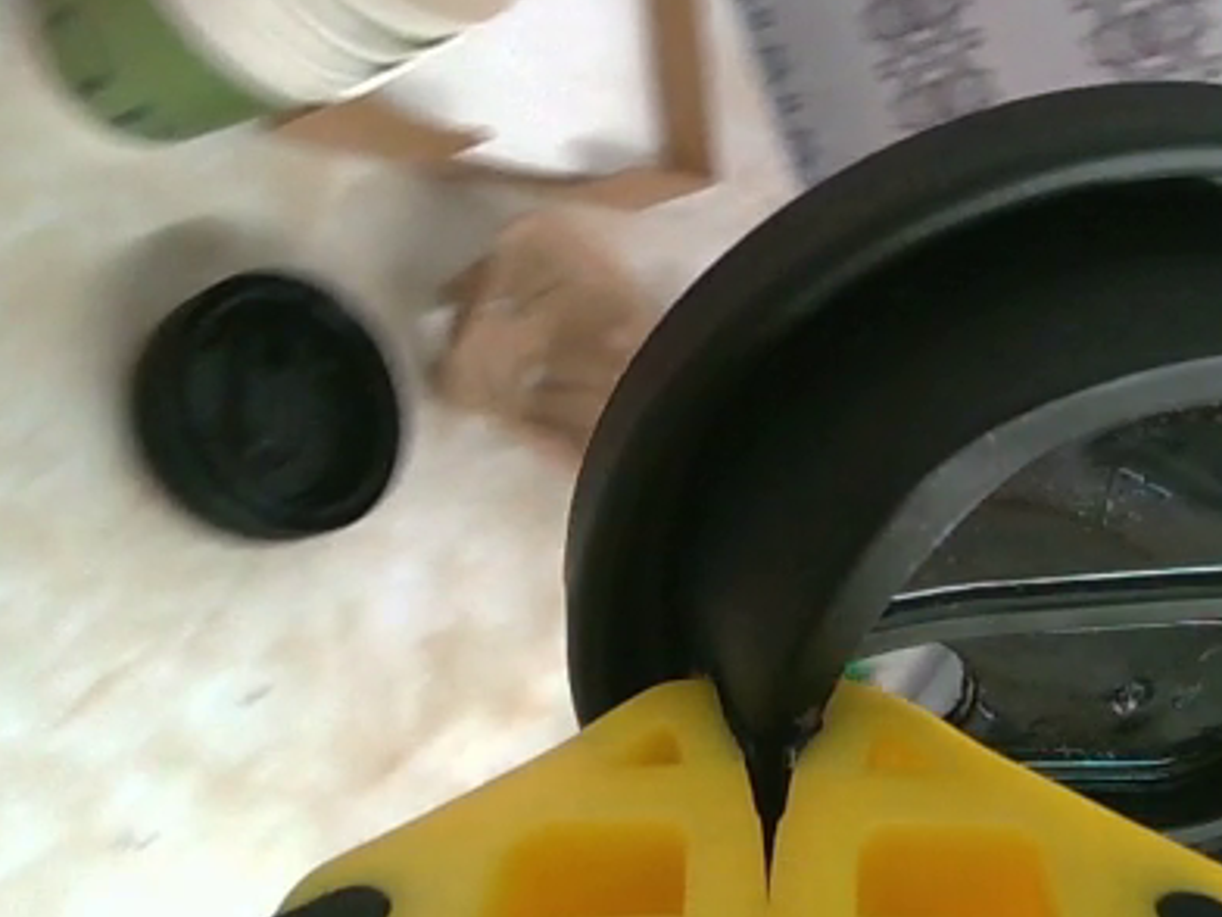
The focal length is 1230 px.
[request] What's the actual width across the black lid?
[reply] about 8.6 centimetres
